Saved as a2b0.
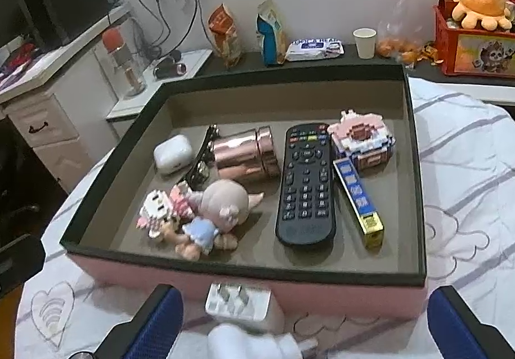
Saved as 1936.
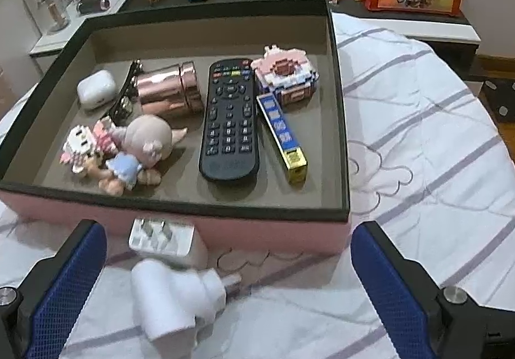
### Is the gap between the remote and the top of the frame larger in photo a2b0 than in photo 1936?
yes

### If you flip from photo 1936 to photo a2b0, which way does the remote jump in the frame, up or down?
down

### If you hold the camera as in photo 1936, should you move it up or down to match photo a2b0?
up

